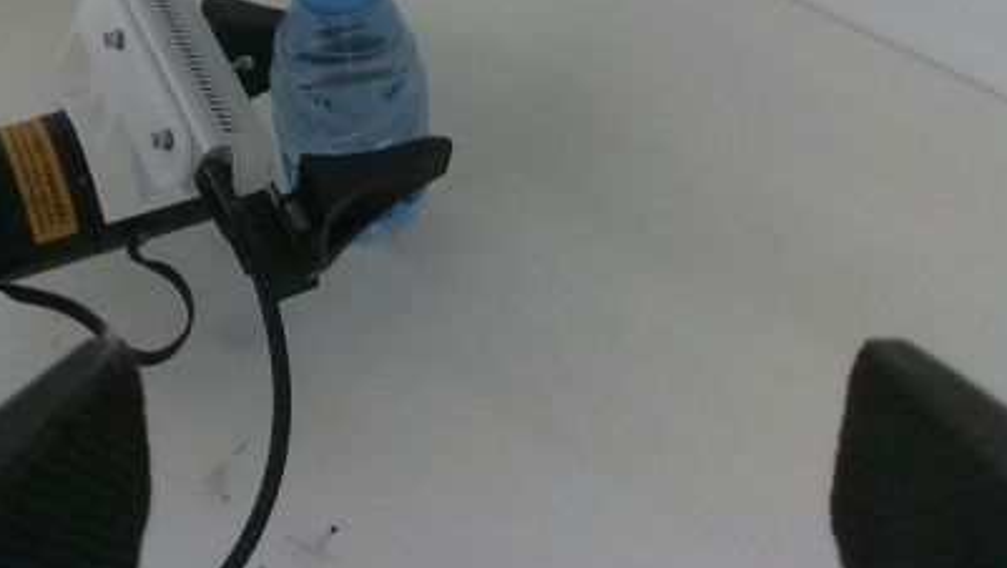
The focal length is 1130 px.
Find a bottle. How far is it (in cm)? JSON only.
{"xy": [345, 64], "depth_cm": 41.9}
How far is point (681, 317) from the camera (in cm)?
51.6
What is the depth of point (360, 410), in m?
0.488
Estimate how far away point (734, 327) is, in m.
0.513
